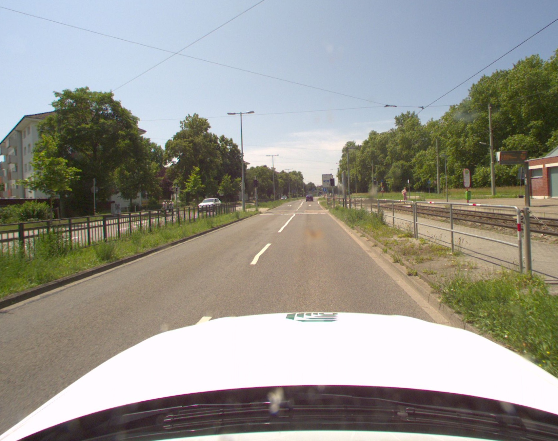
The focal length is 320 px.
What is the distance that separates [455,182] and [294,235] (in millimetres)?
62721

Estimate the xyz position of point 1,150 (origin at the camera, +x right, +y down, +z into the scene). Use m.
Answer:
(-49.95, -12.83, 61.78)

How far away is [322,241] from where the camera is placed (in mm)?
10091

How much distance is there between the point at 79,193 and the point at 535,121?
62356 millimetres

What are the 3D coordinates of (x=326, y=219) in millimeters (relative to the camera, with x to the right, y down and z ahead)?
(2923, -88, 19029)

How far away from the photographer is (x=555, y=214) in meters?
12.8

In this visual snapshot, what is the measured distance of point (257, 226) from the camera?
15.6 meters

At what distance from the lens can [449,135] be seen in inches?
2574

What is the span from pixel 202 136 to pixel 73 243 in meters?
58.2

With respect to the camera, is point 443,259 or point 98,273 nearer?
point 443,259

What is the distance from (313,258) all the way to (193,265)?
2.67 meters

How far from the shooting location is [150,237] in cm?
1096

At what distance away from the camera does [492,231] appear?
910 centimetres

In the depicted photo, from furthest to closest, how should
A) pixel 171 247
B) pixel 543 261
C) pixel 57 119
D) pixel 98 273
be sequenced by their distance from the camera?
pixel 57 119, pixel 171 247, pixel 98 273, pixel 543 261

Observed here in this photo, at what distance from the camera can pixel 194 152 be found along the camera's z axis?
54.5 m

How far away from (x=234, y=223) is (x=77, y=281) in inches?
471

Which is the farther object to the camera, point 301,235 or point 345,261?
point 301,235

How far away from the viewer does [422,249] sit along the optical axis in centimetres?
652

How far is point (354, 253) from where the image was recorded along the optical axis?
7.87 meters

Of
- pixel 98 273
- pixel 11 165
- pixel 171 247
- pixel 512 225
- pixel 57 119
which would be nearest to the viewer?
pixel 98 273

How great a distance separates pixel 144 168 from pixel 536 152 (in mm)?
61565

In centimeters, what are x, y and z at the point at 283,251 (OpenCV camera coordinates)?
(15, 80, 849)

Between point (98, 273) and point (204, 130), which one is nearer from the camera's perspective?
point (98, 273)
